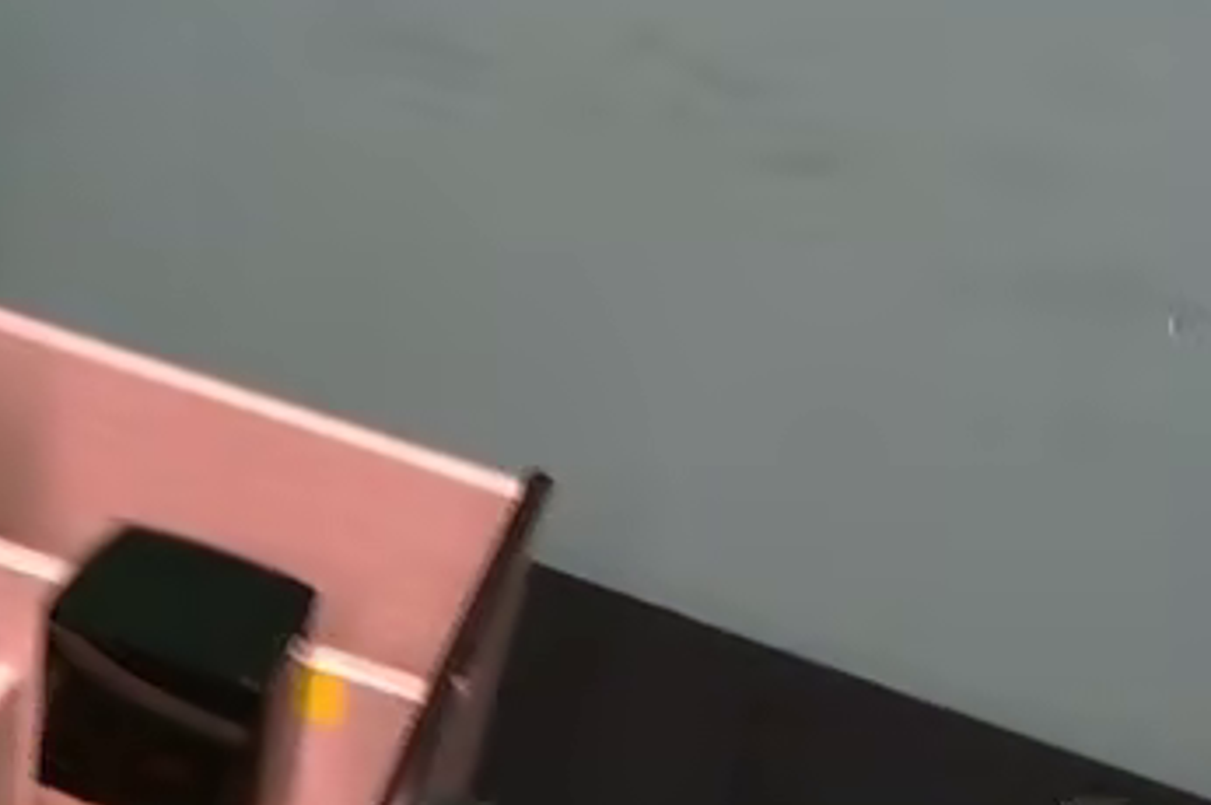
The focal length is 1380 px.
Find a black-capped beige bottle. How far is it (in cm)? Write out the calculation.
Position in the image: (173, 670)
Opposite edges: (40, 741), (289, 781)
Apparent size = √((289 − 40)² + (781 − 741)²) = 252 px
Actual size ≈ 4.1 cm
Depth = focal length × actual size ÷ apparent size = 1380 × 4.1 ÷ 252 = 22.5 cm
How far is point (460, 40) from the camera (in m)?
0.414
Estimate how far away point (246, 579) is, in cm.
23.0
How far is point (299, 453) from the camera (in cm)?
29.2
